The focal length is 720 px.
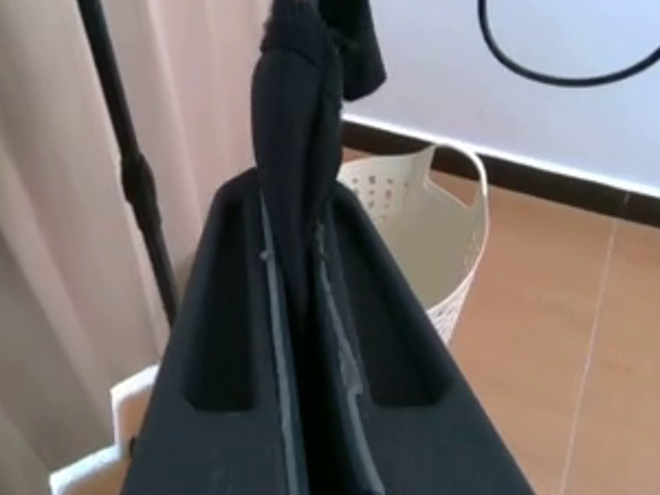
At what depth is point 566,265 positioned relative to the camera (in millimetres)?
1672

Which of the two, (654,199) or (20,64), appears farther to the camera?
(654,199)

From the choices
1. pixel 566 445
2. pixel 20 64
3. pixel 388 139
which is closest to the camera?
pixel 20 64

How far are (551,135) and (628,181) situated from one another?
0.638ft

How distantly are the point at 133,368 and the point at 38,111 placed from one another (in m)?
0.687

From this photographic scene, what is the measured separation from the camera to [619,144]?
1626mm

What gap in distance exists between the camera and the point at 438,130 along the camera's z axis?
1.850 metres

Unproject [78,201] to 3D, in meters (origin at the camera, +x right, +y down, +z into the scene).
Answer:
(-0.362, -0.066, 0.984)

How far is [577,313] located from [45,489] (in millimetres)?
1125

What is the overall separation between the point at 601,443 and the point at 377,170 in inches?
25.70

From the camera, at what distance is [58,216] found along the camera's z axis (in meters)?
0.962

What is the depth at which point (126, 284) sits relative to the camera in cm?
119.1

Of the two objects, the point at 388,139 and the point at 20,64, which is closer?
the point at 20,64

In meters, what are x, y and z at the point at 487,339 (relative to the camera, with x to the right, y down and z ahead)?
(0.320, 0.191, 1.547)

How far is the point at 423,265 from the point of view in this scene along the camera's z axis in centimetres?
155.9

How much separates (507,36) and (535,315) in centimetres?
59.5

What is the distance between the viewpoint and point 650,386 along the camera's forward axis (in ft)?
4.804

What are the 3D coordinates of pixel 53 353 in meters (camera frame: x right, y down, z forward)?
(-0.434, 0.167, 1.076)

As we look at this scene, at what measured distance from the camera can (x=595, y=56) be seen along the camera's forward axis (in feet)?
4.907

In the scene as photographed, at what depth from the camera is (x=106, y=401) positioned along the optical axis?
4.342 feet

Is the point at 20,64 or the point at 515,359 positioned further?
the point at 515,359

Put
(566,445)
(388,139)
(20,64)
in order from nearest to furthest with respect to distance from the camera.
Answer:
1. (20,64)
2. (566,445)
3. (388,139)

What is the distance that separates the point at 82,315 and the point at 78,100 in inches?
15.16
